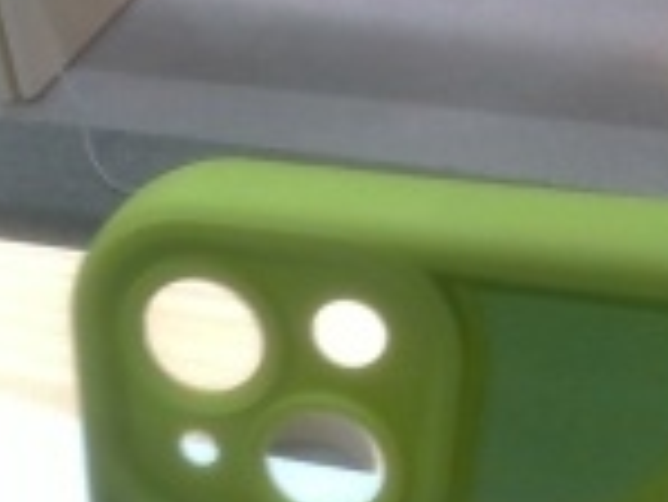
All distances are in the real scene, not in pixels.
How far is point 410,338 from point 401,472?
0.053 ft

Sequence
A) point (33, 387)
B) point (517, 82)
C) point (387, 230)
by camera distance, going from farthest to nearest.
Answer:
point (517, 82) > point (33, 387) > point (387, 230)

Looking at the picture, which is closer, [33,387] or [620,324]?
[620,324]

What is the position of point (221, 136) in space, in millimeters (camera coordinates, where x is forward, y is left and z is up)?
(1692, 192, 192)

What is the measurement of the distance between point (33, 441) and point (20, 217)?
4.281ft

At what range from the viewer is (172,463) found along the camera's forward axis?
103 millimetres

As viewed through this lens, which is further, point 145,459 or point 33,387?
point 33,387

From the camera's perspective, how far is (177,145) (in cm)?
167.2

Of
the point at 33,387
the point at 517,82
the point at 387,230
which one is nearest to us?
the point at 387,230

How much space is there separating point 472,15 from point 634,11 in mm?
341

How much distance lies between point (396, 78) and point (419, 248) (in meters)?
1.80

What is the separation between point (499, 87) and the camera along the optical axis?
1.84 meters

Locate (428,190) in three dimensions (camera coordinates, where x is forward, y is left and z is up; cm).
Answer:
(9.5, -0.9, 0.6)

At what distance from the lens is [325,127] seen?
1721mm

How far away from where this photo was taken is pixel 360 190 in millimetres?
95

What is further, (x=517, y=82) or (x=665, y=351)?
(x=517, y=82)

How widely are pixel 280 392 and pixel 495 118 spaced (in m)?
1.69

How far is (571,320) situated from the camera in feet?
0.30

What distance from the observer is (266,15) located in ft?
6.82

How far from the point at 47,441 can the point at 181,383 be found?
186 millimetres

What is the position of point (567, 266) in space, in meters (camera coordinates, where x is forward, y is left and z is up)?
(0.089, -0.021, -0.002)

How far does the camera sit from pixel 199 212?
0.09 m

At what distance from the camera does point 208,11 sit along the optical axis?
82.17 inches
